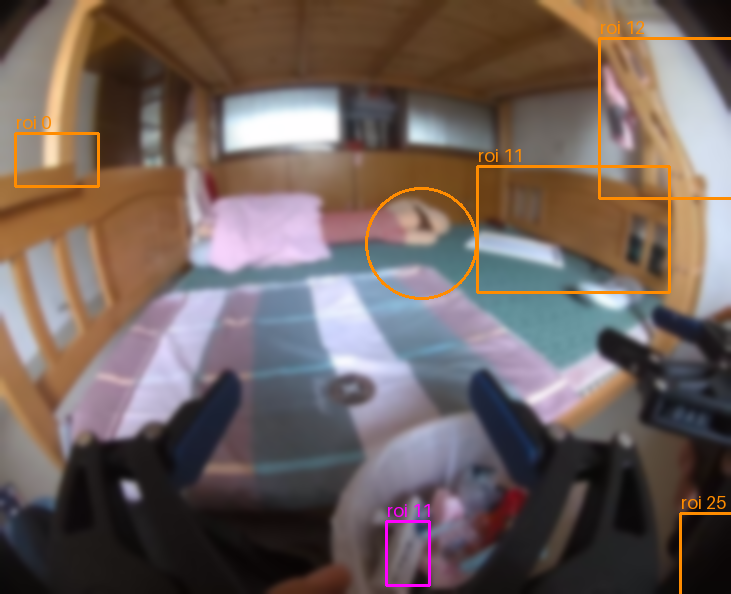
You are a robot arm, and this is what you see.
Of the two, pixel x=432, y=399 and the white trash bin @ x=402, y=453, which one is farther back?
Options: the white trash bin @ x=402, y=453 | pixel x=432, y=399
pixel x=432, y=399
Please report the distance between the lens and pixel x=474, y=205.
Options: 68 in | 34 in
68 in
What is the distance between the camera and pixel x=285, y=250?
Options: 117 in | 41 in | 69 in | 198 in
41 in
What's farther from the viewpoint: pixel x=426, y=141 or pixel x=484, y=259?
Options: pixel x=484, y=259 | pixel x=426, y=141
pixel x=426, y=141
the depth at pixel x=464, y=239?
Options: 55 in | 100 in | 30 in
55 in
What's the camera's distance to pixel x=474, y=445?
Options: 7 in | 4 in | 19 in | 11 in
11 in
